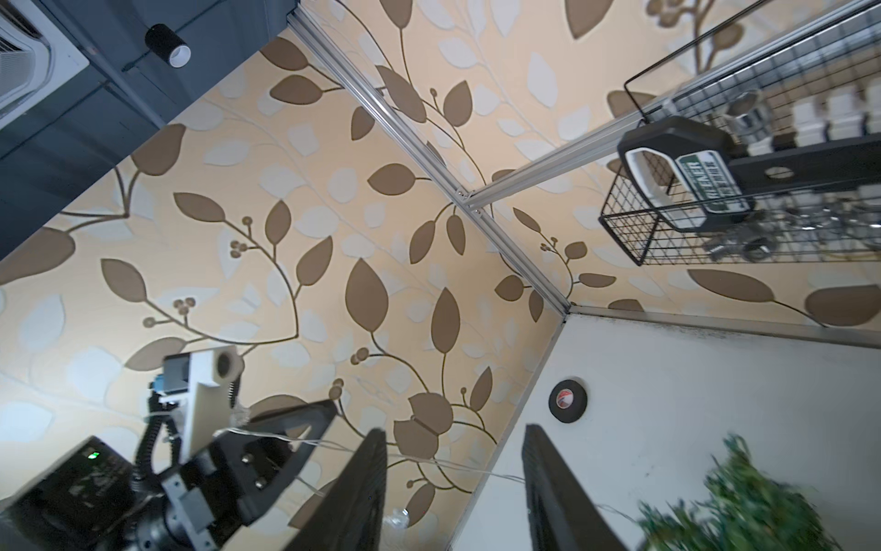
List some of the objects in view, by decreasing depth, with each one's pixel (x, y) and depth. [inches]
1. black tape roll: [567, 402]; 27.7 in
2. black plastic tool: [672, 160]; 10.1 in
3. white plug: [803, 198]; 8.6 in
4. white plug: [763, 146]; 8.3 in

